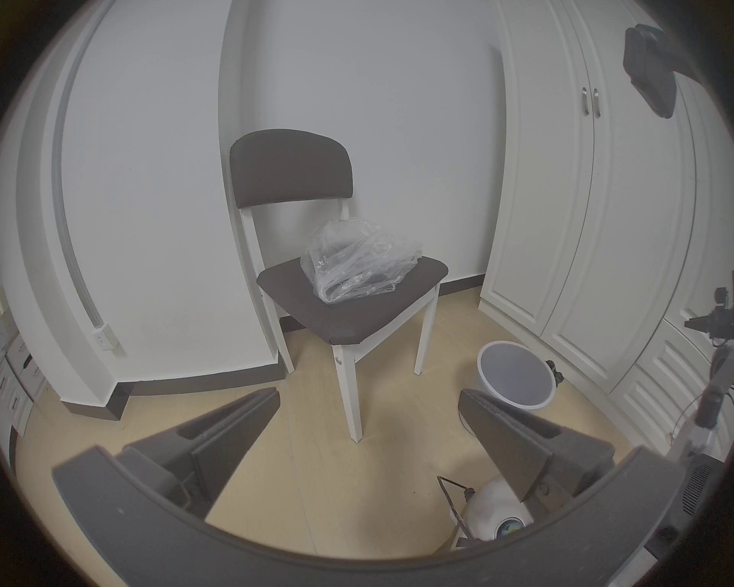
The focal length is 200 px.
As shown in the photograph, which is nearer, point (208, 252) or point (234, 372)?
point (208, 252)

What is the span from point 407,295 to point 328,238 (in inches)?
8.01

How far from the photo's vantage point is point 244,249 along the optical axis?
50.1cm

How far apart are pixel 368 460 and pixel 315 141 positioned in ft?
3.003

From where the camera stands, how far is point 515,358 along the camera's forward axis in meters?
0.495

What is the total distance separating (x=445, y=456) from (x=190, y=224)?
36.15 inches

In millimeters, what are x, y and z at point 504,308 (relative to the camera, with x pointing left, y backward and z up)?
(-697, -870, -68)

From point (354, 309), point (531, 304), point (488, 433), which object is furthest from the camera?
point (531, 304)

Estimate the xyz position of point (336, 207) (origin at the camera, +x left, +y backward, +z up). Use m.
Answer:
(0.122, -0.746, 0.350)

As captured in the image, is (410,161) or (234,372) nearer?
(234,372)

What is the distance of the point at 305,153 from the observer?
463 mm

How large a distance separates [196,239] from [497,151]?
1436mm

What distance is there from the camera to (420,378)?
2.267 ft

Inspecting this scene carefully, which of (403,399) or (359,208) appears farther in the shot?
(359,208)

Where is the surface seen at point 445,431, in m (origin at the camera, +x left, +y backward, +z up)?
(-0.241, -0.506, -0.421)

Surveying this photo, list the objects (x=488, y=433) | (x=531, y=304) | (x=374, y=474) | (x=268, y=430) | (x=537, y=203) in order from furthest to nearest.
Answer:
(x=531, y=304), (x=537, y=203), (x=268, y=430), (x=374, y=474), (x=488, y=433)

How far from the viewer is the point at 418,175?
0.791 metres

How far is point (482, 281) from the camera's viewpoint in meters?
1.288

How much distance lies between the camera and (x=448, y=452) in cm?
44.8

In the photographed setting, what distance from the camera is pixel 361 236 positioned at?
428 millimetres

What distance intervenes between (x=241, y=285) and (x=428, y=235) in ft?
2.818

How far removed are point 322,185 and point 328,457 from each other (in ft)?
2.598

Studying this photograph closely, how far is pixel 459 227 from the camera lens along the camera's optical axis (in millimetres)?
1008
